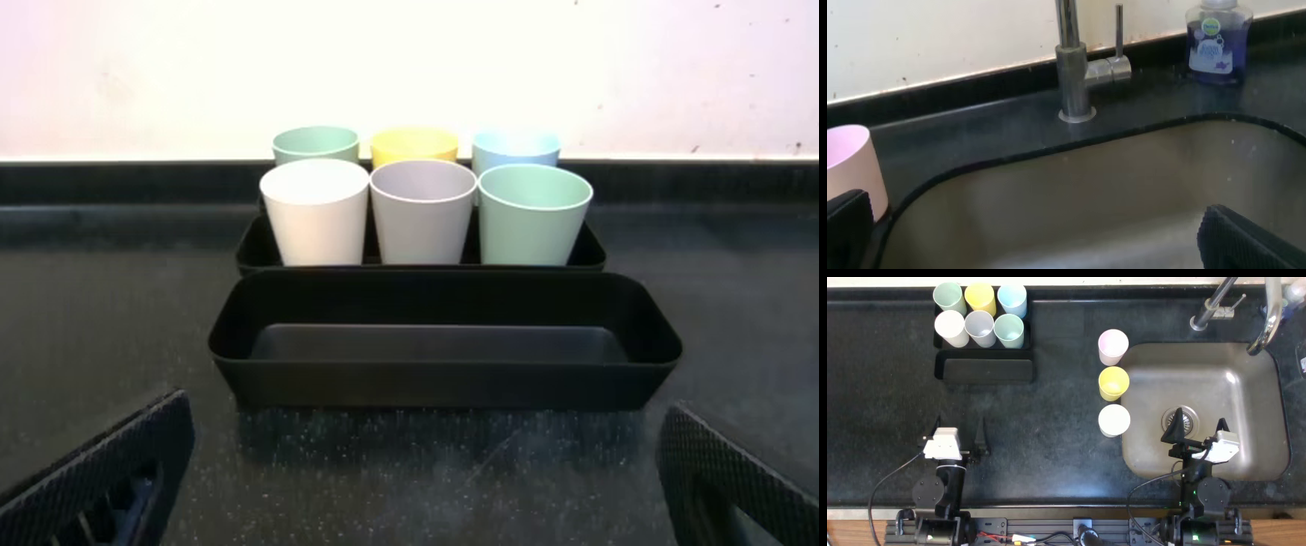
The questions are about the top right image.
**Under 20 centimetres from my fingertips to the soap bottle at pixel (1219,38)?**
nope

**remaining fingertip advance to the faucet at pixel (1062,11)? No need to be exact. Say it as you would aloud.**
twenty-three centimetres

